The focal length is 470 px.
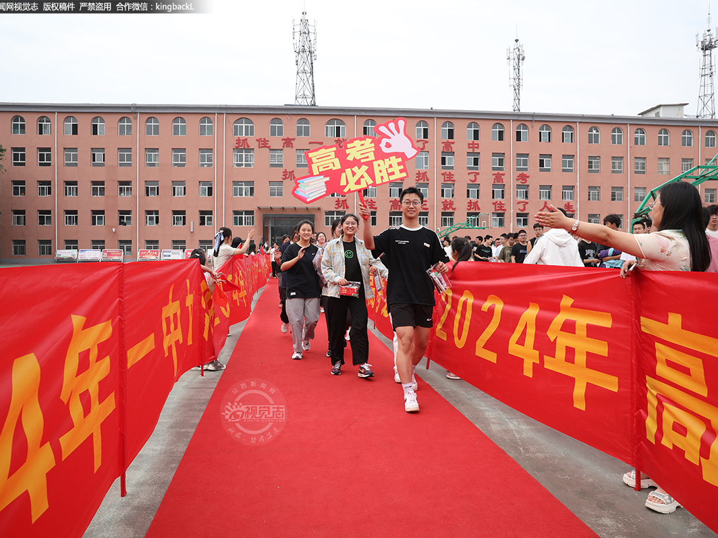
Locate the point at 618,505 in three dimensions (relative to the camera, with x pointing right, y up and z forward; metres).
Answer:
(1.45, -1.32, 2.59)

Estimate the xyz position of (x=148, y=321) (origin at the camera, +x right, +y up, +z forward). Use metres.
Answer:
(-1.53, -0.38, 3.41)

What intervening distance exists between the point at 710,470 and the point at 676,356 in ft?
1.78

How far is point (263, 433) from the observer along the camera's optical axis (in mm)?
3676

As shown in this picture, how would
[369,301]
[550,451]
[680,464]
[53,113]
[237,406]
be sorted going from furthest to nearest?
[53,113]
[369,301]
[237,406]
[550,451]
[680,464]

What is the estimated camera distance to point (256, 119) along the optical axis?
119 ft

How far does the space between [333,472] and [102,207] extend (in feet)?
128

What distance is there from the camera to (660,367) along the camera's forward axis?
249 centimetres

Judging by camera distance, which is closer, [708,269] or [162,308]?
[708,269]

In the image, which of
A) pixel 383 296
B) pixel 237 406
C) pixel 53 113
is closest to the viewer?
pixel 237 406

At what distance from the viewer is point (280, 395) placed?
465 cm

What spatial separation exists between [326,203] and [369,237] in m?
32.1

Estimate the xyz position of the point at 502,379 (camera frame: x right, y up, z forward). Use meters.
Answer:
(1.23, -0.95, 4.00)

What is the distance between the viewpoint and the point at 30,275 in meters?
1.82

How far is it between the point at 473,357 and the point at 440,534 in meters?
2.42

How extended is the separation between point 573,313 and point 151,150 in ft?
127

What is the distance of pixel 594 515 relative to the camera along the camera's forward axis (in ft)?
8.17

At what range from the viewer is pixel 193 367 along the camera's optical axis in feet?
18.0

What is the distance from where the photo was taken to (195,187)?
36.1 metres

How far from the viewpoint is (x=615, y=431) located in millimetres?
2756

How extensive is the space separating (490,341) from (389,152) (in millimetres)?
2119

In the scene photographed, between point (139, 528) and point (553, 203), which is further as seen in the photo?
point (553, 203)

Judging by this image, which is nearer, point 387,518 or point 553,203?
point 387,518
